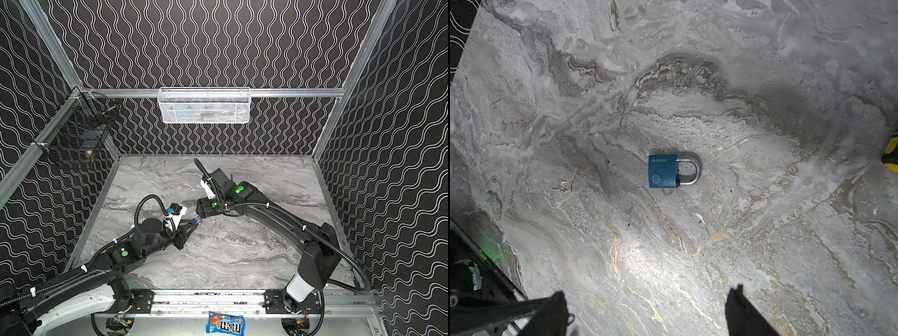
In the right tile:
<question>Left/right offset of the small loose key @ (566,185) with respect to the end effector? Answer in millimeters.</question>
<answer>114 mm to the left</answer>
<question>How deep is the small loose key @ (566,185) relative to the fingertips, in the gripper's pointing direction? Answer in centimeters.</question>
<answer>23.5 cm</answer>
